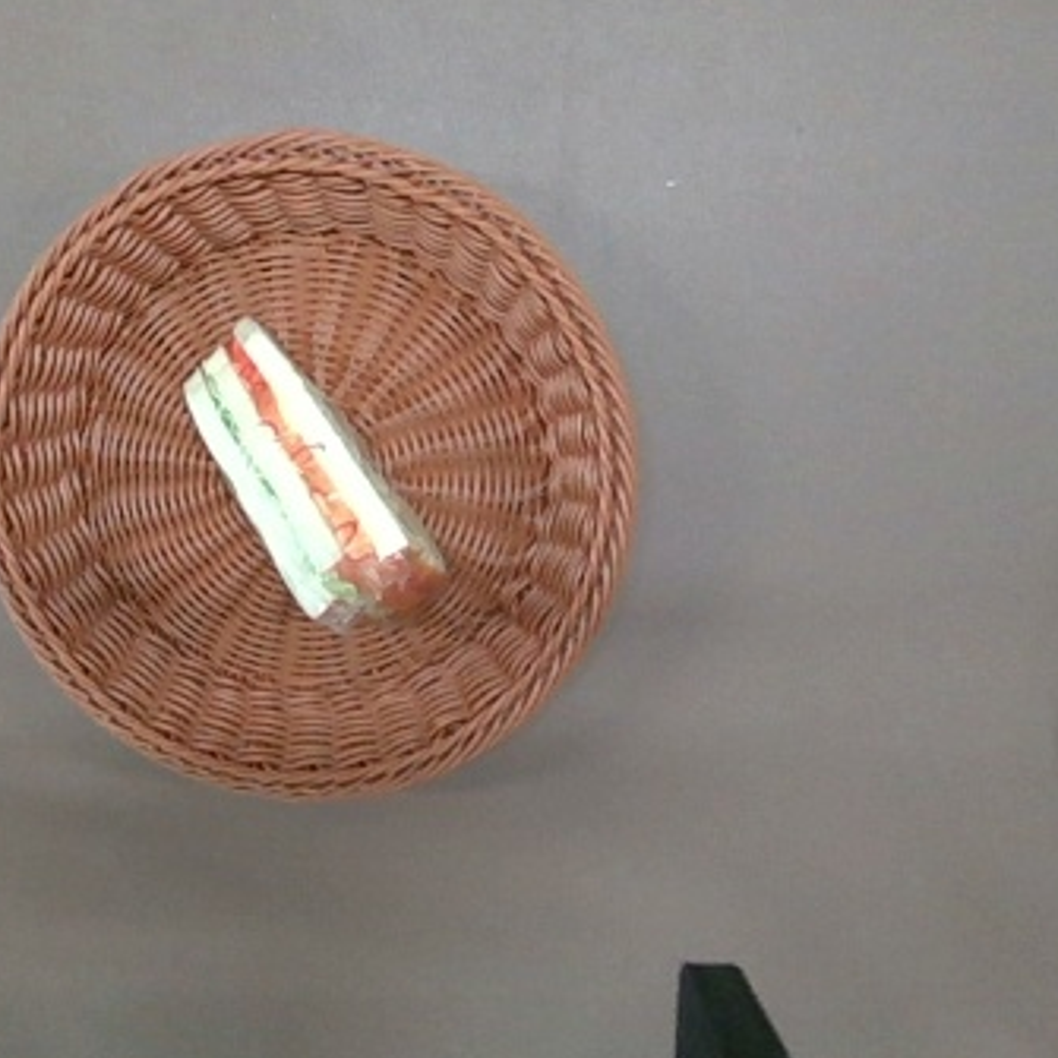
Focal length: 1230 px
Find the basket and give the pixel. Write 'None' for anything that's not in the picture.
column 112, row 655

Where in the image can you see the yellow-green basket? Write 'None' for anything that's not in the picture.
None

